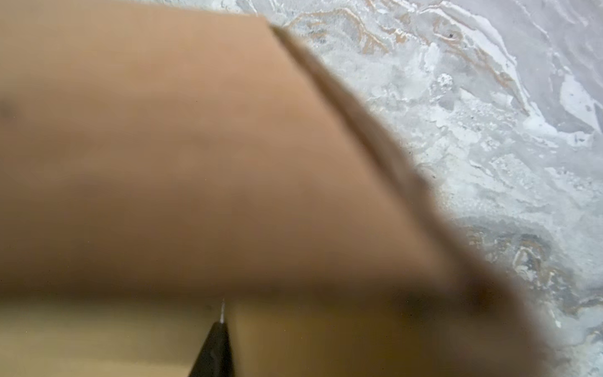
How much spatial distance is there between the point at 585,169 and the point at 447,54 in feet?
0.35

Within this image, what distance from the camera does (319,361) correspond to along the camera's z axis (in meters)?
0.14

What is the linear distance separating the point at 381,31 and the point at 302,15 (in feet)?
0.16

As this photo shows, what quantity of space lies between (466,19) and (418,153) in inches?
3.47

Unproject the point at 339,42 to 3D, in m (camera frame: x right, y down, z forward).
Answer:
(0.021, -0.081, 0.169)

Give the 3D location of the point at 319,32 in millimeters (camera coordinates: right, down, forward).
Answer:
(9, -86, 167)

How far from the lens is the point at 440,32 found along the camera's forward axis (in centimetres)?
18.6

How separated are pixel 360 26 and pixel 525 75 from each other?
4.29 inches

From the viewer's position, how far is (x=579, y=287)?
0.20 metres

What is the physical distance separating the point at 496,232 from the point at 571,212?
5.1 centimetres

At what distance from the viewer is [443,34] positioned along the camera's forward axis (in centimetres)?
18.7

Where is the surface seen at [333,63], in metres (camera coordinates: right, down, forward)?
(0.017, -0.068, 0.167)

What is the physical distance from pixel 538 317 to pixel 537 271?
0.078 ft

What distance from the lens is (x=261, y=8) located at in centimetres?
15.9

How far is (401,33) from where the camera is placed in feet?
0.59

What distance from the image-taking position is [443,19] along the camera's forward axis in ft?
0.61

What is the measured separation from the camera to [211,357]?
0.07m

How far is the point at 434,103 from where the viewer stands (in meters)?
0.18
